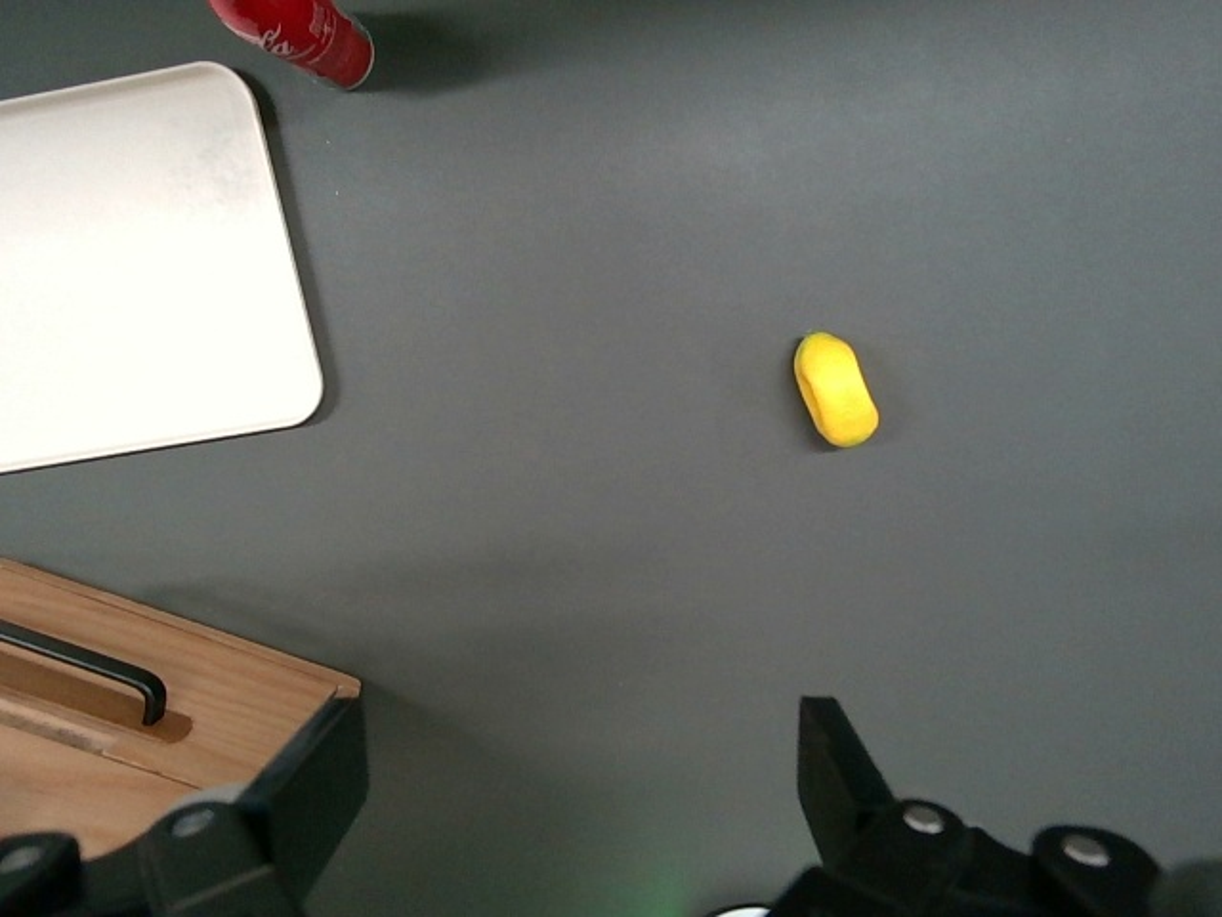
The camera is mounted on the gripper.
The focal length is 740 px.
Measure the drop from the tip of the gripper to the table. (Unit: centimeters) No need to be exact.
about 41 cm
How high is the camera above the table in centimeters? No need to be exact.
about 56 cm
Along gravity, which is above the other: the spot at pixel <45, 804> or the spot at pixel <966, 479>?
the spot at pixel <45, 804>
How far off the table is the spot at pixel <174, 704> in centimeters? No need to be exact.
about 8 cm
